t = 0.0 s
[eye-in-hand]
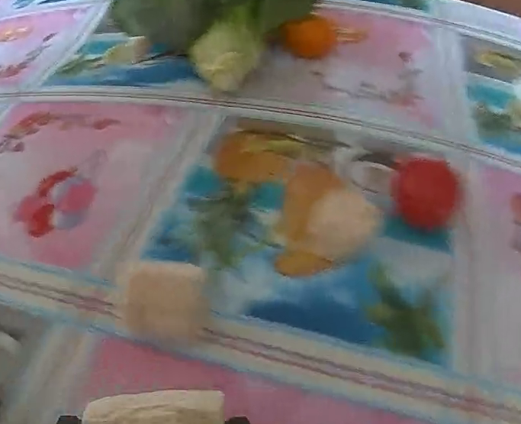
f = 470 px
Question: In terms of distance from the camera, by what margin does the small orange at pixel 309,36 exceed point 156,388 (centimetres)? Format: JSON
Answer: {"estimate_cm": 15.1}

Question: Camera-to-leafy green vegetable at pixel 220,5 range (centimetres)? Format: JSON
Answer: {"estimate_cm": 25.9}

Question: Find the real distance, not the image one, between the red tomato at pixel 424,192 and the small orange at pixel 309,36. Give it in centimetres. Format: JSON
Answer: {"estimate_cm": 15.4}

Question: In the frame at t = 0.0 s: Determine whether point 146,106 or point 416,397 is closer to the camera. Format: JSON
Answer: {"estimate": "point 416,397"}

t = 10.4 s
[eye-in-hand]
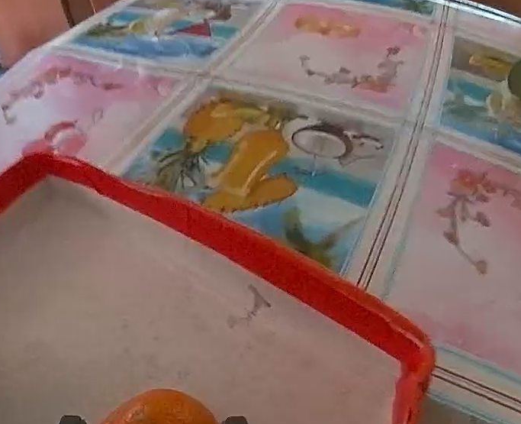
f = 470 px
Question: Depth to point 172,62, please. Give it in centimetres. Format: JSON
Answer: {"estimate_cm": 32.2}

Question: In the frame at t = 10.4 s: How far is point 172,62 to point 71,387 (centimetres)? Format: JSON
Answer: {"estimate_cm": 24.3}

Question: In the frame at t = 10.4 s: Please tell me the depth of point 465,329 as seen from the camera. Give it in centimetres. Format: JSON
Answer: {"estimate_cm": 17.0}

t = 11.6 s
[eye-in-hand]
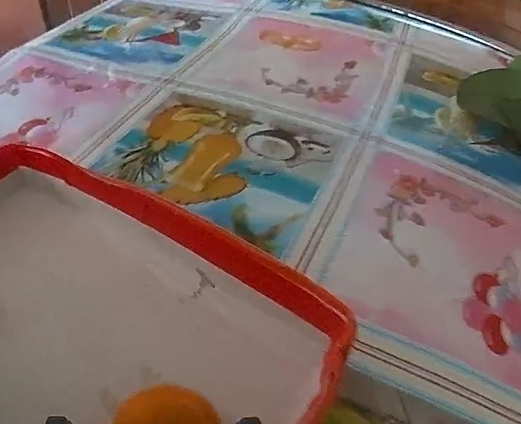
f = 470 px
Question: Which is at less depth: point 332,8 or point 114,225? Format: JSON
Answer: {"estimate": "point 114,225"}

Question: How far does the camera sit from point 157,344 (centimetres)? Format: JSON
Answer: {"estimate_cm": 17.4}

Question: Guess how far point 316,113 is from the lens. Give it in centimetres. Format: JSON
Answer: {"estimate_cm": 30.7}

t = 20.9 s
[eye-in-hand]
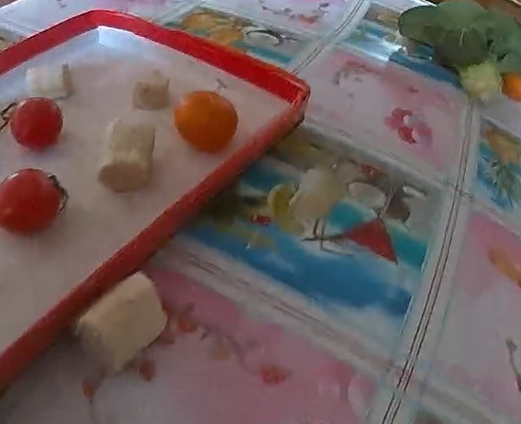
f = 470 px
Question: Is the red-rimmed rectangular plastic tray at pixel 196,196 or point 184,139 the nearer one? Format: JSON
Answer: {"estimate": "red-rimmed rectangular plastic tray at pixel 196,196"}

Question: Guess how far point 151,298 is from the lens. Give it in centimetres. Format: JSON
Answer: {"estimate_cm": 17.1}

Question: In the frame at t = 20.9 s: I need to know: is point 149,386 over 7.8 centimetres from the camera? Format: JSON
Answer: {"estimate": true}

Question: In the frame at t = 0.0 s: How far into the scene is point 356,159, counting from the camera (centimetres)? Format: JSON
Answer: {"estimate_cm": 23.0}

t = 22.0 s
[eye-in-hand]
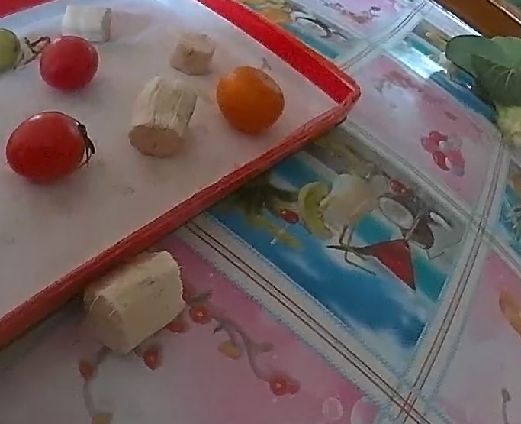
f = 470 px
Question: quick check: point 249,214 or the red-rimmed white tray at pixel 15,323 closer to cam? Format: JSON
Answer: {"estimate": "red-rimmed white tray at pixel 15,323"}

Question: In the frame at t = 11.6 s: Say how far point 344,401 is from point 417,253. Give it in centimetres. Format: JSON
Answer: {"estimate_cm": 8.9}

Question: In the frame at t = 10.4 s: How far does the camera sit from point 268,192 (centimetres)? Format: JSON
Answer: {"estimate_cm": 22.4}

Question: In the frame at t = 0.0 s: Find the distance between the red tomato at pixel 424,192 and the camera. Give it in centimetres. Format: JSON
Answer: {"estimate_cm": 18.5}

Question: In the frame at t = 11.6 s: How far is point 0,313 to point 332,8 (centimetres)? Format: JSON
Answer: {"estimate_cm": 39.4}

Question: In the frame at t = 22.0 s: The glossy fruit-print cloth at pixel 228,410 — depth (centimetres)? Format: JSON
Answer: {"estimate_cm": 16.2}

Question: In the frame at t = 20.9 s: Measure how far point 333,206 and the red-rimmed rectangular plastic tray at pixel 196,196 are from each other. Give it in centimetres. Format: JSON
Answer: {"estimate_cm": 8.7}

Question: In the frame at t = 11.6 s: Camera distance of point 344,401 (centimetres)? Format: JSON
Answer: {"estimate_cm": 16.6}

